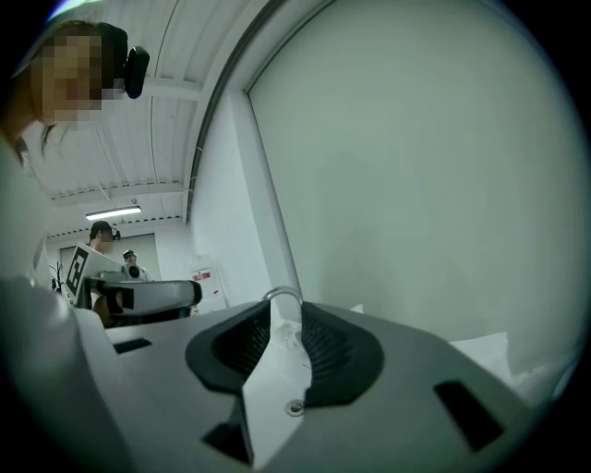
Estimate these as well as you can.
Operator: please estimate depth for the spot at pixel (235,173)
Use inches. Leave out the unit.
Robot: 29.1
Operator: Distance of the spot at pixel (268,208) from the lens? Use inches. Leave out the unit.
Robot: 27.7
Operator: In this picture, how far from the camera is the spot at pixel (197,212)? Use inches. Leave out the unit.
Robot: 77.4
Operator: what depth is the spot at pixel (312,165) at
Use inches. Leave out the unit.
Robot: 21.2
Operator: The spot at pixel (360,247) — depth? Use inches. Leave out the unit.
Robot: 17.5
